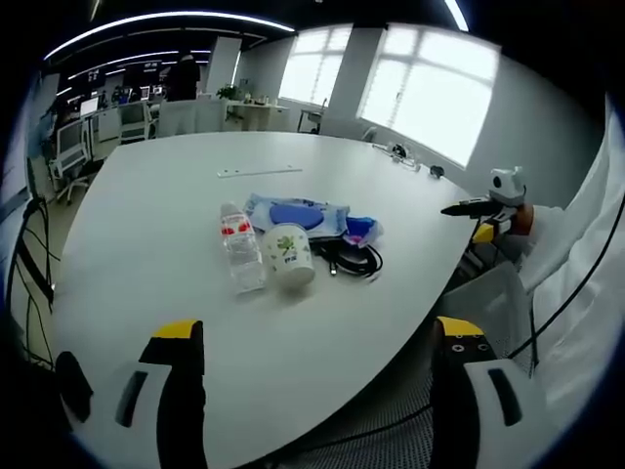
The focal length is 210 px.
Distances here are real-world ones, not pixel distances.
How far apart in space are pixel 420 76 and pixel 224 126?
242.7cm

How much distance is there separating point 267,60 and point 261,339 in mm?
6011

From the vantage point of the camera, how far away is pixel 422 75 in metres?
1.797

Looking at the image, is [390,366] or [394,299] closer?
[390,366]

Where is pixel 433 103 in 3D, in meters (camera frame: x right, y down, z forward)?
(1.407, -1.581, 1.859)

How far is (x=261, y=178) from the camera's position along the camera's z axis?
56.5cm

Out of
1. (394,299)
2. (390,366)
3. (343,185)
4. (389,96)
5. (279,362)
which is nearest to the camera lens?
(279,362)

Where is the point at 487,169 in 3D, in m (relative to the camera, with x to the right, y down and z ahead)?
(1.834, -0.680, 1.583)

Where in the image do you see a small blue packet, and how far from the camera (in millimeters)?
(359,230), 402 millimeters

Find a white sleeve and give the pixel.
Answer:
[549, 240]

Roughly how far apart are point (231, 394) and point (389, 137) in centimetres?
288.5

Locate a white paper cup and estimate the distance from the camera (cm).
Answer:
[291, 256], 27.6 cm

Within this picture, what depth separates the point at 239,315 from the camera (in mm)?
239

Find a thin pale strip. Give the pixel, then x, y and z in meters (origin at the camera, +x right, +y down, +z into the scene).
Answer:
(259, 172), at (-0.181, -0.184, 0.597)

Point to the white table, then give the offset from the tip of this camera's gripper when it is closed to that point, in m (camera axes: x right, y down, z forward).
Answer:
(146, 225), offset (-0.336, -0.065, 0.178)

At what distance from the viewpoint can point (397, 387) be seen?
0.636ft

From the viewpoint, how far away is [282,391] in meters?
0.175

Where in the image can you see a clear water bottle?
[241,249]

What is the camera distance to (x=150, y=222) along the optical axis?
1.022 feet

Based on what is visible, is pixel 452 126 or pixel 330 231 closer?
pixel 330 231

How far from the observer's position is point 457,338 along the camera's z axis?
7.4 cm

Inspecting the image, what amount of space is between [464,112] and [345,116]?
178.9cm

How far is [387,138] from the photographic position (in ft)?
8.037
